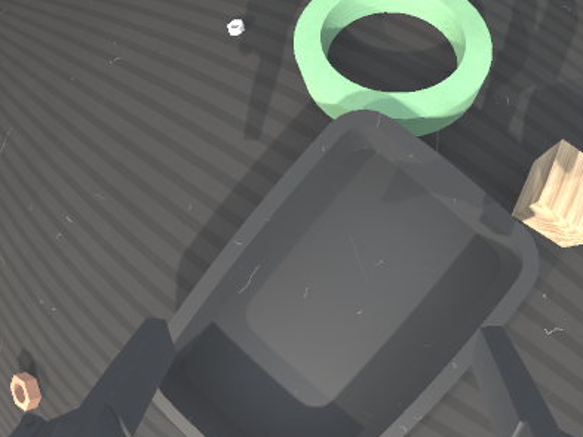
Operator: What's nearer the camera in this picture, the tray @ (341, 313) or the nut @ (233, 27)?
Robot: The tray.
Operator: Which is the far one, the cube @ (565, 196) or the spot at pixel (128, 200)?
Robot: The spot at pixel (128, 200).
Operator: How far apart are the spot at pixel (395, 11) and the tray @ (341, 313) in real space, point to point in mm?
Robot: 183mm.
